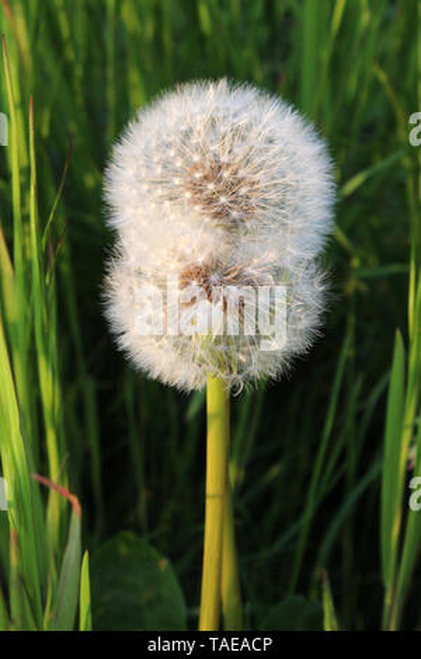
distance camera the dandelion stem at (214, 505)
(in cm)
Looks like 24.0 centimetres.

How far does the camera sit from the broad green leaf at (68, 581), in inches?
That's 9.2 inches.

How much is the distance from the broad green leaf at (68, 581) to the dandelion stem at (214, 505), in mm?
Best guess: 35 millimetres.

